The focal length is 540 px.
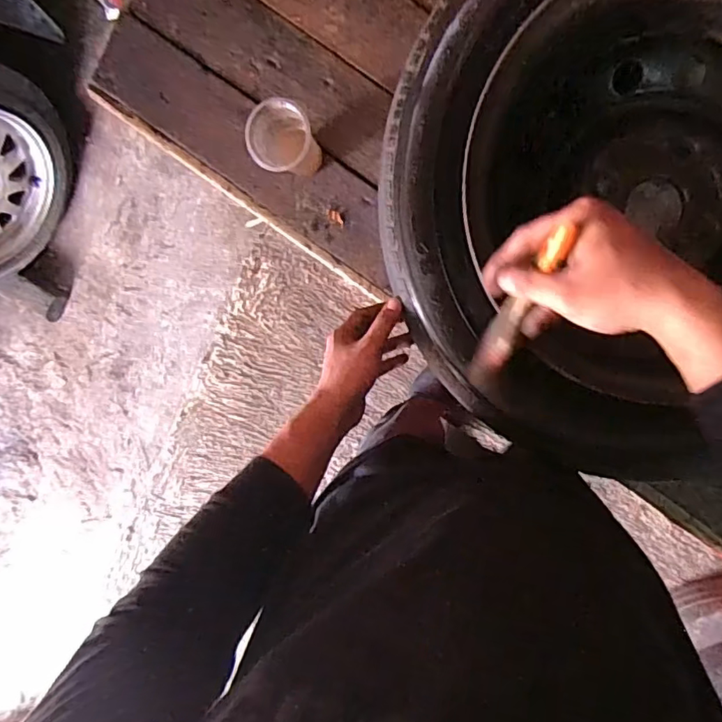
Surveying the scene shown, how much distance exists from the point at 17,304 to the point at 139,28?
3.875 feet

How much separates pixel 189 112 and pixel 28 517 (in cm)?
148.8

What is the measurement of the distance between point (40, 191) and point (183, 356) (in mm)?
530

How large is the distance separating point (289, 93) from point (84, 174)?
3.602 ft

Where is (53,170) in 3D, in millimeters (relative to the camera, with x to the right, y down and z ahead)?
(-763, -462, 1537)

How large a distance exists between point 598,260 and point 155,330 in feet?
4.754

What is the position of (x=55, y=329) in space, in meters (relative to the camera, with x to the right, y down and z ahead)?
(-0.862, -0.071, 1.685)

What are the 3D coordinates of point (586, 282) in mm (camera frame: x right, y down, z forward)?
(150, -50, 352)

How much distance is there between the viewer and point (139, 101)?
766mm

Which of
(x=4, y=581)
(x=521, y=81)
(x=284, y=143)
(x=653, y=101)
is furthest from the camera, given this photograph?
(x=4, y=581)

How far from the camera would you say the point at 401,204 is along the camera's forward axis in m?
0.523

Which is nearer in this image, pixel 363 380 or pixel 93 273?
pixel 363 380

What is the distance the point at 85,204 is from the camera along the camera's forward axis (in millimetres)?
1617

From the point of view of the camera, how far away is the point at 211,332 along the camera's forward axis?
1.491m

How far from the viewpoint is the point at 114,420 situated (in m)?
1.660

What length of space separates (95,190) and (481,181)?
1396 millimetres

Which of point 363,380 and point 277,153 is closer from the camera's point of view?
point 363,380

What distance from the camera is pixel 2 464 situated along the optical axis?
1756 mm

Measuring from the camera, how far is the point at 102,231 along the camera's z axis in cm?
162.8

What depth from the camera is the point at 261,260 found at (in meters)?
1.411

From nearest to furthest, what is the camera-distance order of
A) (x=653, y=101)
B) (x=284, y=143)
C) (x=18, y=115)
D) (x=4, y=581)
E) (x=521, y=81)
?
1. (x=521, y=81)
2. (x=653, y=101)
3. (x=284, y=143)
4. (x=18, y=115)
5. (x=4, y=581)

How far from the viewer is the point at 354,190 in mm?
700

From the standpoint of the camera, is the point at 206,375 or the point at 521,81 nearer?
the point at 521,81
